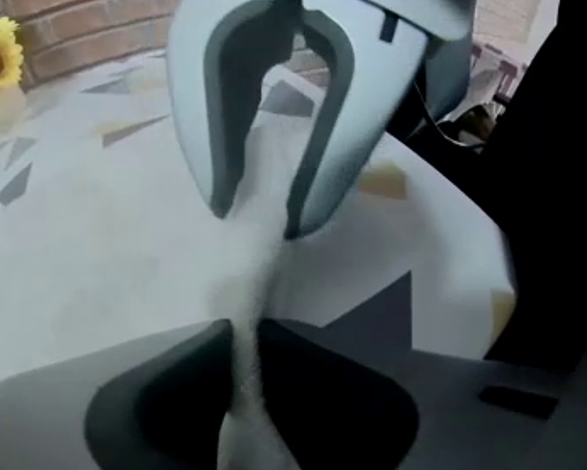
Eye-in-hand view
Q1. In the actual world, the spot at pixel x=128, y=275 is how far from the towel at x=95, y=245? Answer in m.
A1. approximately 0.038 m

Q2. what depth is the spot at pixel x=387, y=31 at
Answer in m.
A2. approximately 0.076 m

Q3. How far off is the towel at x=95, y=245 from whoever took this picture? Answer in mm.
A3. approximately 145 mm

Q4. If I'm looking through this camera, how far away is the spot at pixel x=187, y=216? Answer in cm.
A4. approximately 16.9 cm

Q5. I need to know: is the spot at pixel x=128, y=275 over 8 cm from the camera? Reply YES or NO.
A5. YES

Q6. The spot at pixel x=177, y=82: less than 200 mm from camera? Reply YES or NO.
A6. YES

